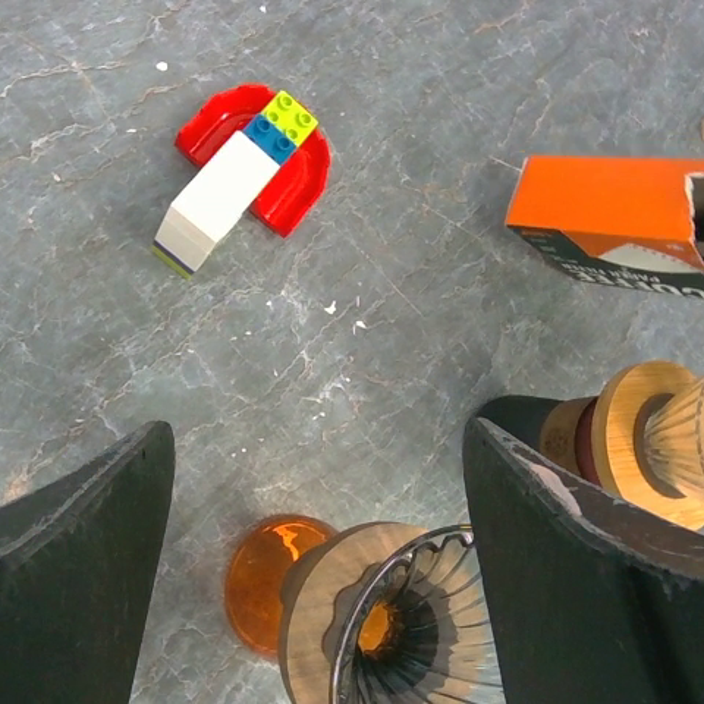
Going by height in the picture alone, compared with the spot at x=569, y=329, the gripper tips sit lower.
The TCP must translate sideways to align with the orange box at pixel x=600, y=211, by 0.197 meters to the right.
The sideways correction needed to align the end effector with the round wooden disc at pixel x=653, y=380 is 0.195 meters to the right.
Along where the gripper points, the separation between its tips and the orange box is 0.275 meters.
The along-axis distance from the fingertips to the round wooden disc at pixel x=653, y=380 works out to 0.140 meters.
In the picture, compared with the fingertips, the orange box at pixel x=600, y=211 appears higher.
